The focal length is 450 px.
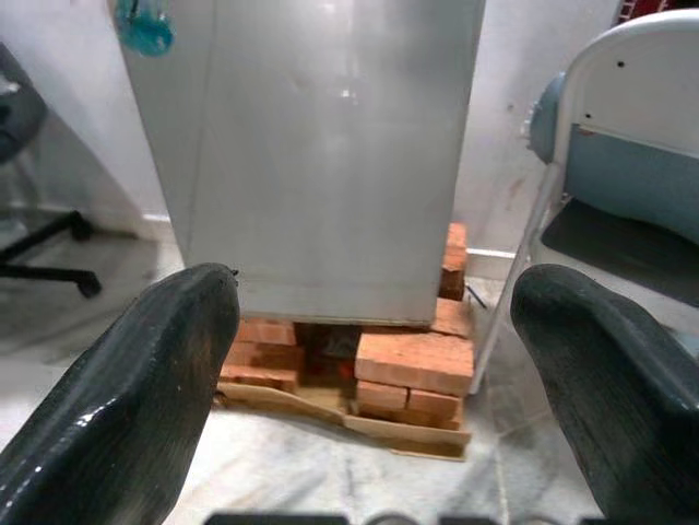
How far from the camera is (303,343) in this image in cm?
100.6

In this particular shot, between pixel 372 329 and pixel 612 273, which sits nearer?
pixel 612 273

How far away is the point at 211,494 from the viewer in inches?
31.76

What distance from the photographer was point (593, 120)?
1.839 feet

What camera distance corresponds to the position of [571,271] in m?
0.093

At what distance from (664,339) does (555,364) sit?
21mm

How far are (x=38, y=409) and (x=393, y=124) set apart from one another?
0.541 metres

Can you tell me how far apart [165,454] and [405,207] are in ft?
1.914

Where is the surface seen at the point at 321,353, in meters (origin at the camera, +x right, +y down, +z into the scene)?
(-0.073, 0.214, 1.046)

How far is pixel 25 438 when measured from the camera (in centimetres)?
5.5

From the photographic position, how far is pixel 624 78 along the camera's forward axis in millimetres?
497

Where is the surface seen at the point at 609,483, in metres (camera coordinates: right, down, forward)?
(0.041, 0.035, 0.070)

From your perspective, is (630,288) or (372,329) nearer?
(630,288)

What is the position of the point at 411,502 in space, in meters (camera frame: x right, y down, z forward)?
(0.104, 0.428, 0.792)

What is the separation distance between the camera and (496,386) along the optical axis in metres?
0.970

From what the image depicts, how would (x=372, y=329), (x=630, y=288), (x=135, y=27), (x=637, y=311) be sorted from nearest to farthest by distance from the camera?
(x=637, y=311) < (x=135, y=27) < (x=630, y=288) < (x=372, y=329)

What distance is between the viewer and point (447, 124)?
55.4 cm

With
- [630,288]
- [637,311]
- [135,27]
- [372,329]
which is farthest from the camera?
[372,329]

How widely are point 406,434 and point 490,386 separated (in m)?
0.234

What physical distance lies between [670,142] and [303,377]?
0.770 meters

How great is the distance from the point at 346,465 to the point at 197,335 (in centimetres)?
85.2

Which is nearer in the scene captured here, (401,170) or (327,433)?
(401,170)

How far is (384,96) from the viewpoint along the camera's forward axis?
0.536 metres
